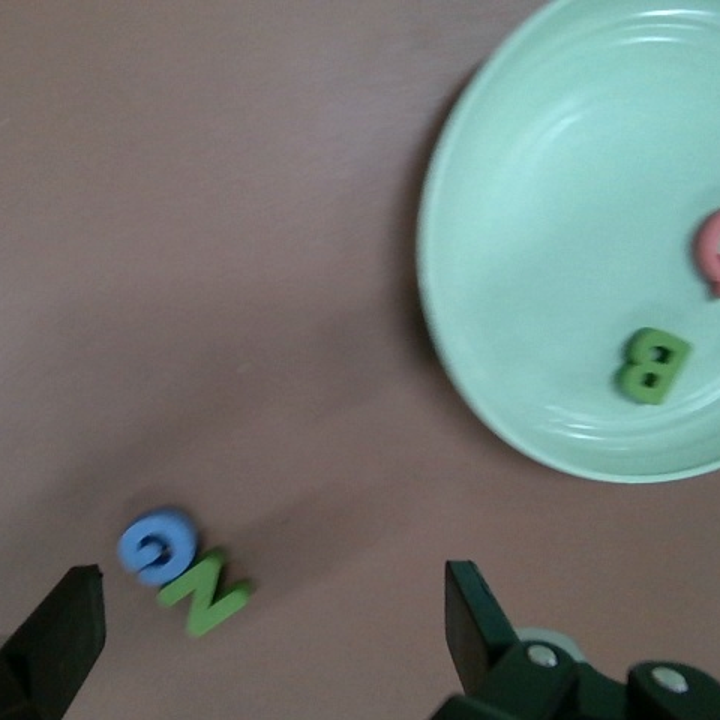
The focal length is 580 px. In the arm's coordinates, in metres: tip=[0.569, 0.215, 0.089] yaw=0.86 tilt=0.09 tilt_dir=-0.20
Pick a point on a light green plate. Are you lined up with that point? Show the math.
Light green plate: at (624, 119)
Going straight down, the gripper lands at: (276, 457)
Gap right in the image ≈ 0.145 m
Gap up in the image ≈ 0.139 m
Image right, in the arm's axes = (cos(yaw), sin(yaw)) = (cos(0.86), sin(0.86)) = (0.652, 0.758)
Image up, in the arm's axes = (-sin(yaw), cos(yaw)) = (-0.758, 0.652)
Move = gap right · image right + gap up · image up = 0.145 · (0.652, 0.758) + 0.139 · (-0.758, 0.652) = (-0.011, 0.201) m
New position = tip + move = (0.569, 0.215) + (-0.011, 0.201) = (0.558, 0.416) m
Length of the move = √((-0.011)² + 0.201²) = 0.201 m
Lined up (within 0.02 m)? 0.201 ≥ 0.02, so no
